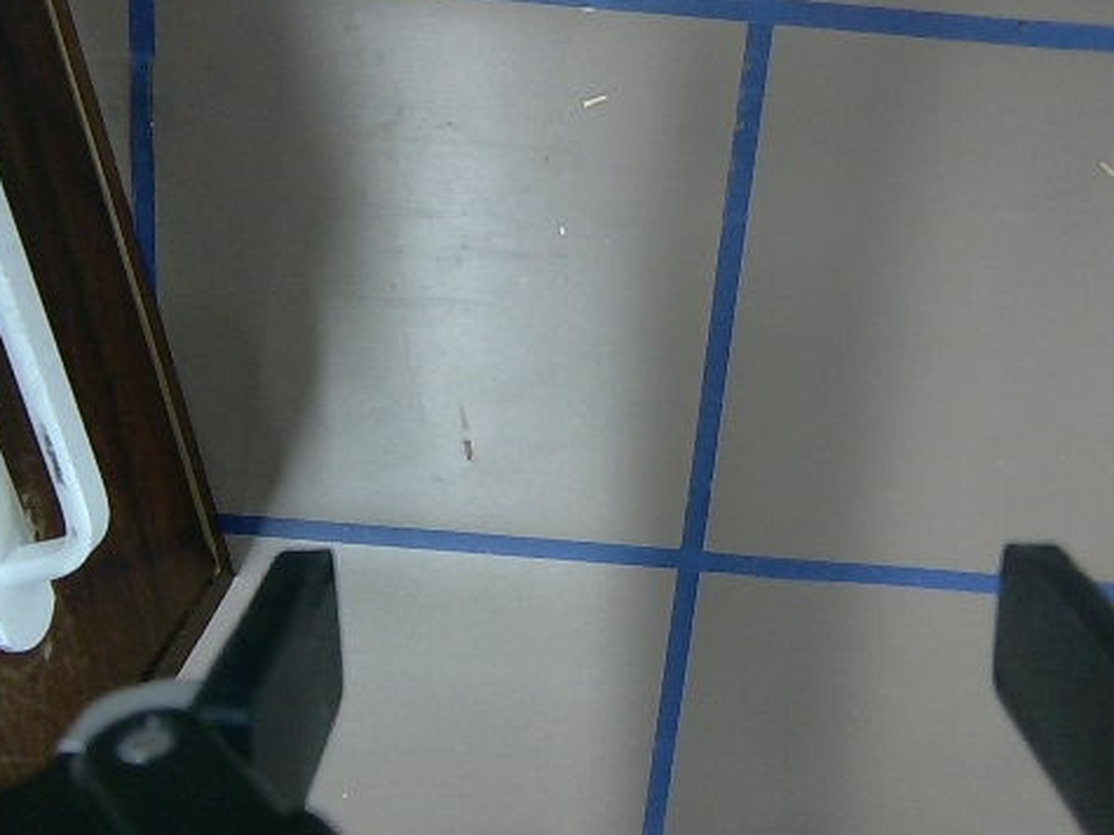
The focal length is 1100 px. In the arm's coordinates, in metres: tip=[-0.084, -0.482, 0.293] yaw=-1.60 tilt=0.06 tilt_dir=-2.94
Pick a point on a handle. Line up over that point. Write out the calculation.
Handle: pixel (12, 568)
Spot straight below the gripper: (621, 216)
Error right in the image ≈ -0.172 m
Error up in the image ≈ -0.067 m
Image right, in the arm's axes = (cos(yaw), sin(yaw)) = (cos(-1.60), sin(-1.60)) = (-0.029, -1.000)
Image up, in the arm's axes = (-sin(yaw), cos(yaw)) = (1.000, -0.029)
Move = error right × image right + error up × image up = -0.172 × (-0.029, -1.000) + (-0.067) × (1.000, -0.029) = (-0.062, 0.174) m
New position = tip + move = (-0.084, -0.482) + (-0.062, 0.174) = (-0.146, -0.308) m
Length of the move = √((-0.062)² + 0.174²) = 0.185 m
Lined up before moving (within 0.02 m)? 0.185 ≥ 0.02, so no
